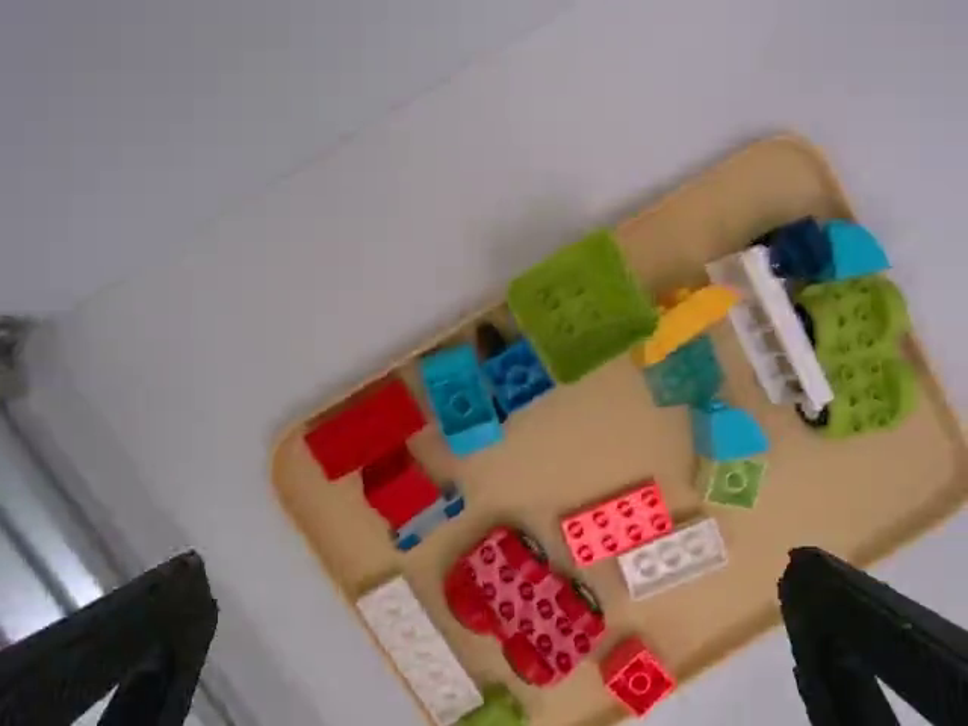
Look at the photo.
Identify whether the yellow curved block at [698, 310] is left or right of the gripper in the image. right
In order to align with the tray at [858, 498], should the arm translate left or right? right
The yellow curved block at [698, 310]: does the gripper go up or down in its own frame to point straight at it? down
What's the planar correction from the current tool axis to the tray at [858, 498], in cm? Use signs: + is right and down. [23.5, 17.1]
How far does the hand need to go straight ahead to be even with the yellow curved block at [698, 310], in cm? 24.4
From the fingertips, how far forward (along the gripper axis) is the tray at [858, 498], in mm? 235
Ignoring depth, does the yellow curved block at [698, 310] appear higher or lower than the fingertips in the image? higher
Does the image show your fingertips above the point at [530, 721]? yes
